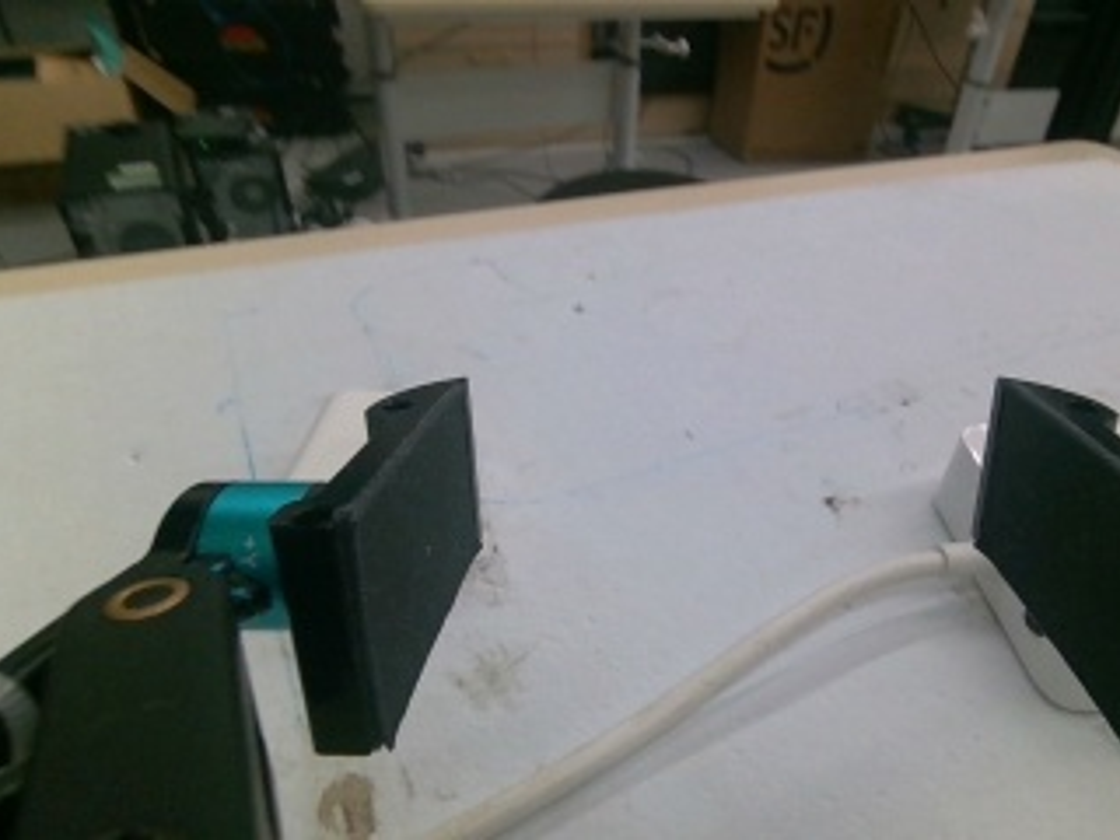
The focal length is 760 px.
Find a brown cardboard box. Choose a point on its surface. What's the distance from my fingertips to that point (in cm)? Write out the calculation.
Where the fingertips would meet: at (730, 433), depth ≈ 11.2 cm
Brown cardboard box: at (803, 61), depth ≈ 256.0 cm
Forward = object depth - fingertip depth = 256.0 - 11.2 = 244.8 cm
Right of the fingertips ≈ 46.6 cm
Down from the fingertips ≈ -121.6 cm
Total distance = √(forward² + right² + down²) = √(244.8² + 46.6² + (-121.6)²) = 277.3 cm
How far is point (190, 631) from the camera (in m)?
0.059
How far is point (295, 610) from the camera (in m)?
0.071
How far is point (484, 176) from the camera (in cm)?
233.4
